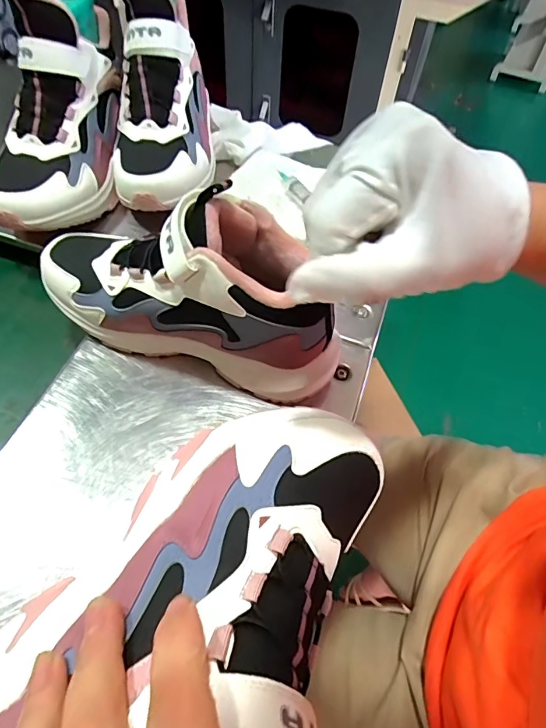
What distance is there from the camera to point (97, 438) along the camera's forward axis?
0.336 m

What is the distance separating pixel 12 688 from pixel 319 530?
0.480ft

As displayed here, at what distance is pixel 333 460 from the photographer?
0.247 meters

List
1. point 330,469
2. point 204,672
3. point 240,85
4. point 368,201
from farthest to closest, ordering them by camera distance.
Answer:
point 240,85, point 330,469, point 368,201, point 204,672

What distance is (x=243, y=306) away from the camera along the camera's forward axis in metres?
0.279

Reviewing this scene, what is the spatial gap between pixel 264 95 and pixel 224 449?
1600mm

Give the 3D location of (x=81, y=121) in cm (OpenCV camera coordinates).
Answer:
(-18.6, -23.6, 43.5)

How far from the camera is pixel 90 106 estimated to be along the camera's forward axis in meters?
0.442

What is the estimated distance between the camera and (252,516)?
0.713 feet

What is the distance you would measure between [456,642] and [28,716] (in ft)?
1.078

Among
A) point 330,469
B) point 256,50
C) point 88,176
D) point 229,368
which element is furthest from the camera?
point 256,50

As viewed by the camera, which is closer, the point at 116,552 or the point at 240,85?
the point at 116,552

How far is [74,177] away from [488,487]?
50.4 cm

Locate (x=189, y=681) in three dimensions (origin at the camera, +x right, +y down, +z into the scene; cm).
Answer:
(-2.7, 10.2, 14.7)

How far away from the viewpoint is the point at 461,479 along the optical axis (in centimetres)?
47.4

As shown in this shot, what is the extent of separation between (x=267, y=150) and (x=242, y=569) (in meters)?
0.464

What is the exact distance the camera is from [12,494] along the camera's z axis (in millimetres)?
317

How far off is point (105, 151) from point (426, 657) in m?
0.559

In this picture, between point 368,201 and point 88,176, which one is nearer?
point 368,201

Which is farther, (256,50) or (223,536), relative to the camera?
(256,50)

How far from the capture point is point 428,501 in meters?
0.487

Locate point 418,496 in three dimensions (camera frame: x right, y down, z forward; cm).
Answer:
(15.9, 14.5, 49.6)

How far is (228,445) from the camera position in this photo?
0.247m
